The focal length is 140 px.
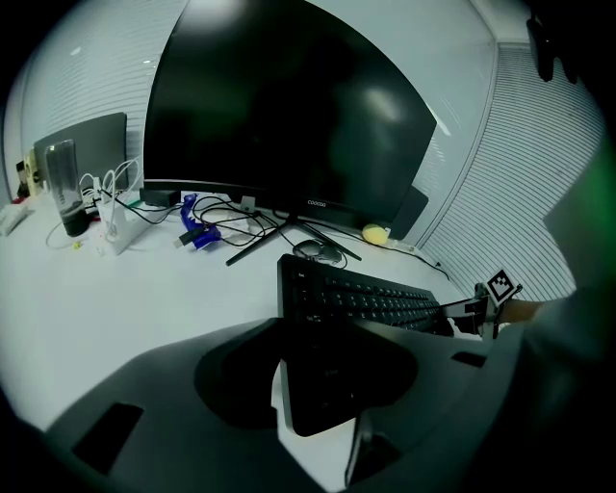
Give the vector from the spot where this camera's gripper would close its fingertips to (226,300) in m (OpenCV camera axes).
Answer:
(-0.123, 0.026, 0.075)

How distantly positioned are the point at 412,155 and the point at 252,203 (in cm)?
47.2

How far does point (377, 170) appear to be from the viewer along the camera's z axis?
0.30m

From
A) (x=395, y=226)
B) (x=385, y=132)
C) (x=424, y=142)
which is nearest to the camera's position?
(x=385, y=132)

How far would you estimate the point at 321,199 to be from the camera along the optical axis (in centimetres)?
29.1

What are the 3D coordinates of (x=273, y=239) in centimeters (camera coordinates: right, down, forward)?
(-7.6, -1.4, 32.8)

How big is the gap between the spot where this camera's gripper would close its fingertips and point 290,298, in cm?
2.6

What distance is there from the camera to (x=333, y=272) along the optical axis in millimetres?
124

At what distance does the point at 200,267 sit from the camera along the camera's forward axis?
20.6 centimetres

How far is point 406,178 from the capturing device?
35.2cm

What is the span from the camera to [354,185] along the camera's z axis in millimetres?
300

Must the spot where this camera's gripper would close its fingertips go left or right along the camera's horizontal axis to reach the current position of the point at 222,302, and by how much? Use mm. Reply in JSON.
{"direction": "left", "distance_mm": 127}

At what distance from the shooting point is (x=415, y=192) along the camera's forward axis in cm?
49.0

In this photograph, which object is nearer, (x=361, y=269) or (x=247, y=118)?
(x=247, y=118)

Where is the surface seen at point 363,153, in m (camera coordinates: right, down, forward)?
(0.116, -0.190, 0.260)

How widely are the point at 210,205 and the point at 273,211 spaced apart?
0.17 meters

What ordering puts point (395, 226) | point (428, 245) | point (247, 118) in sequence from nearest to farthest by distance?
point (247, 118) → point (395, 226) → point (428, 245)

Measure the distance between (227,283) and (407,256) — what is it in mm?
673

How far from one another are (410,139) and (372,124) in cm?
14.6

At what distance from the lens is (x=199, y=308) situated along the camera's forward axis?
0.522 ft

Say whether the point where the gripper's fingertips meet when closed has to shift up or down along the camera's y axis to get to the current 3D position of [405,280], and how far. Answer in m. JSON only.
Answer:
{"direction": "down", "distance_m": 0.060}

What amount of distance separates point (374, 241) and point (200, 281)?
19.80 inches

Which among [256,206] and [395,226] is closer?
[256,206]

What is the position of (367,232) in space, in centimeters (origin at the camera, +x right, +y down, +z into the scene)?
(21.2, -4.5, 48.7)

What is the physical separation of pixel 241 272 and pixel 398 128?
45.1 cm

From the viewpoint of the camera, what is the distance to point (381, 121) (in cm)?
22.6
